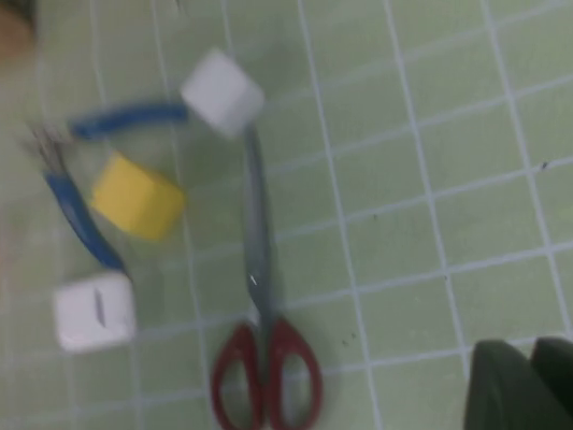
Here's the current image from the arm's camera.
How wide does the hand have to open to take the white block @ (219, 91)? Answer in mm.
Approximately 31 mm.
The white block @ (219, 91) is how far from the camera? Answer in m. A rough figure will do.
Approximately 0.33 m.
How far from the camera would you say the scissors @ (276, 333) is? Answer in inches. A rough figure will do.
Approximately 12 in.
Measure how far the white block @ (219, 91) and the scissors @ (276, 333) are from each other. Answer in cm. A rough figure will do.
Approximately 13 cm.
